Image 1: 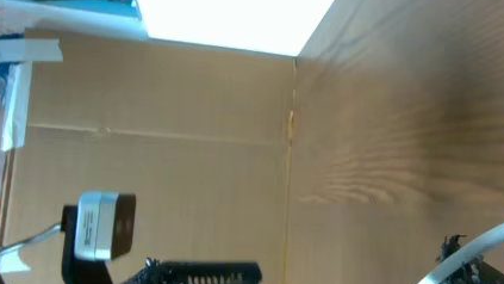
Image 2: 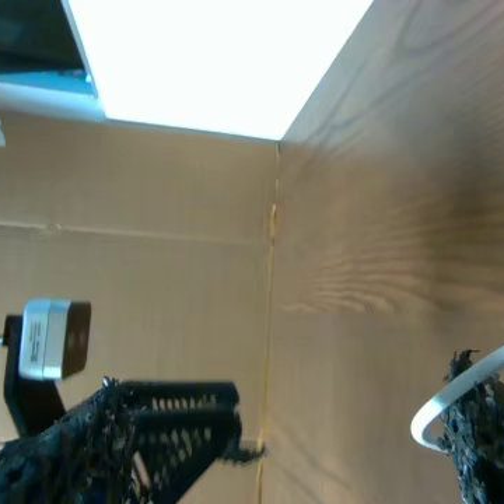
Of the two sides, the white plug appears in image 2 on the left.
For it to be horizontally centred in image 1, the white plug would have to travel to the right.
